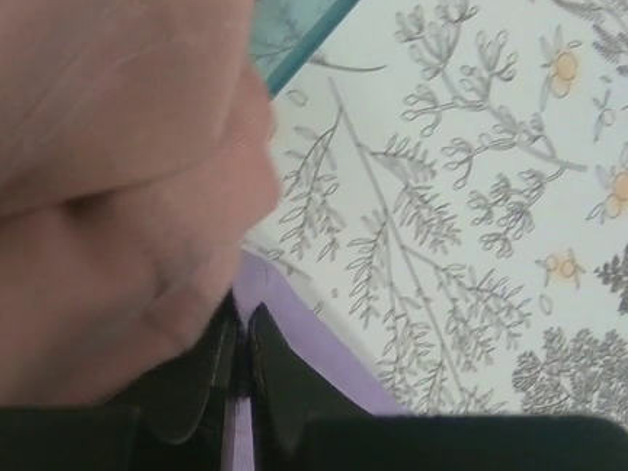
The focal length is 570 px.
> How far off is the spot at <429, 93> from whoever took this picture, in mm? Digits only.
210
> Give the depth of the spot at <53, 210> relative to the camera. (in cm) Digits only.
8
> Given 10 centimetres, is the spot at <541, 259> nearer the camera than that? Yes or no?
no
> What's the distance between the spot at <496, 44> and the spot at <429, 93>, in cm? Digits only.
3
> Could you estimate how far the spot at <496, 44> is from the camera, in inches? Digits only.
9
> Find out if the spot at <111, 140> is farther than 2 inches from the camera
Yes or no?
yes
